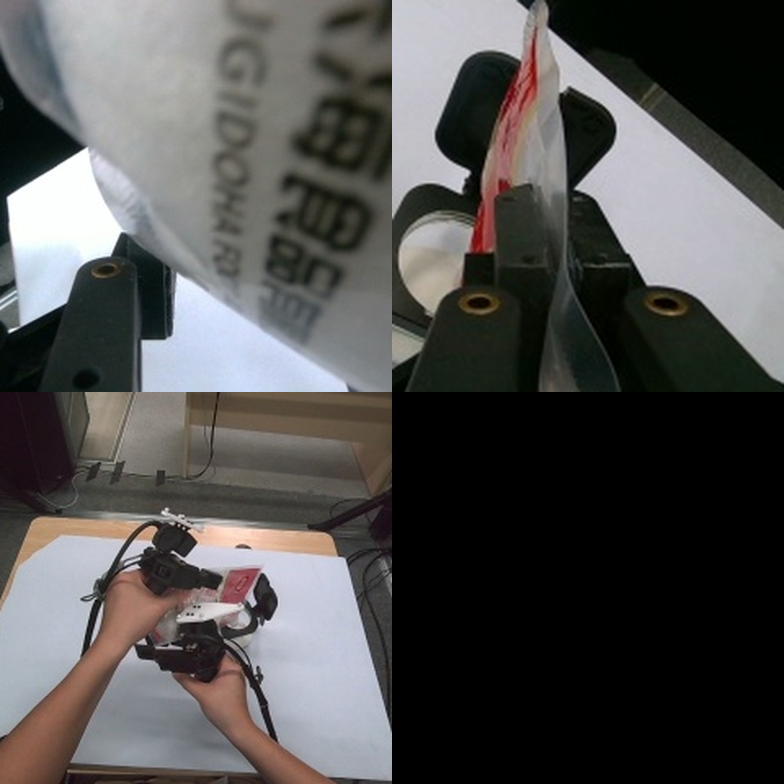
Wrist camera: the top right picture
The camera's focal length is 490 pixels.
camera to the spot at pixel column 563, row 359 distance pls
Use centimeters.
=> 8.0 cm
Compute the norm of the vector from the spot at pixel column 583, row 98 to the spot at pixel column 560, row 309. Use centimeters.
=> 13.5 cm
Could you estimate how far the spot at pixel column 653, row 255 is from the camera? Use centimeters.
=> 40.2 cm
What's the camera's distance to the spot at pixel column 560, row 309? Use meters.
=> 0.083 m
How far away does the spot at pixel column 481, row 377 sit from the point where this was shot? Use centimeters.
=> 5.8 cm
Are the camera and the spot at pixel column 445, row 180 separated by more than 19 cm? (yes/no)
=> Yes
